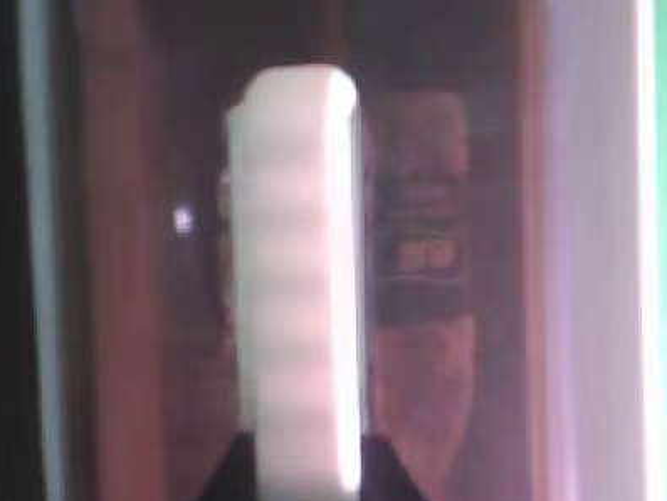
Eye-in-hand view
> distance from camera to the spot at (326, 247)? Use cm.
about 9.6 centimeters
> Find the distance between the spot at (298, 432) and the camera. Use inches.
about 3.8 inches
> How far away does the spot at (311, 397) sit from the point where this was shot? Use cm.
about 9.5 centimeters
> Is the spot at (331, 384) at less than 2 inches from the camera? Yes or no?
no
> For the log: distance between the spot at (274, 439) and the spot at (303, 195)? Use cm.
about 2.9 centimeters
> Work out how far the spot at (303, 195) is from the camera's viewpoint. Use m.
about 0.097 meters
